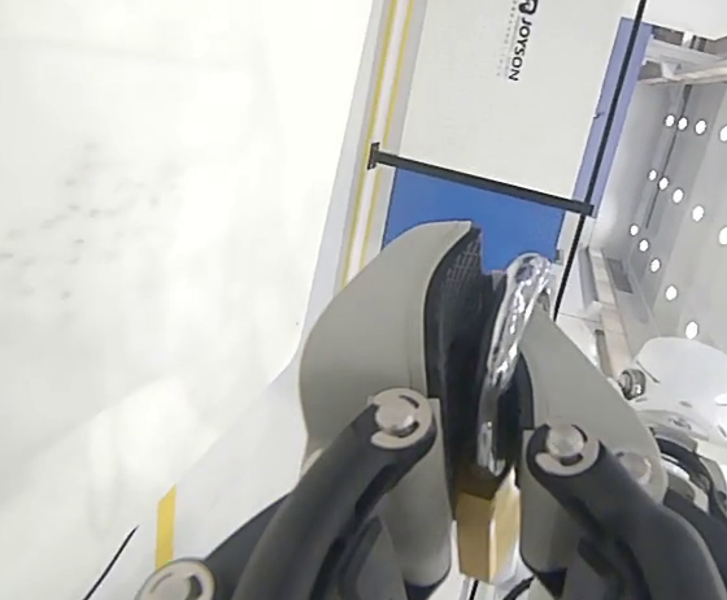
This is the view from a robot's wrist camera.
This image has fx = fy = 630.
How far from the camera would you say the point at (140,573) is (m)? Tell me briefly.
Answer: The camera is 2.24 m from the point at (140,573).
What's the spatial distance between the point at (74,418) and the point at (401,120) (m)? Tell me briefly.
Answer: The distance is about 3.19 m.
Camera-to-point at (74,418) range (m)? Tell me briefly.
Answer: 0.38 m from the camera.
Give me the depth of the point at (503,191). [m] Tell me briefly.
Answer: Looks like 3.34 m.
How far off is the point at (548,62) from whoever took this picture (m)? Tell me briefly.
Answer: Its depth is about 2.97 m.
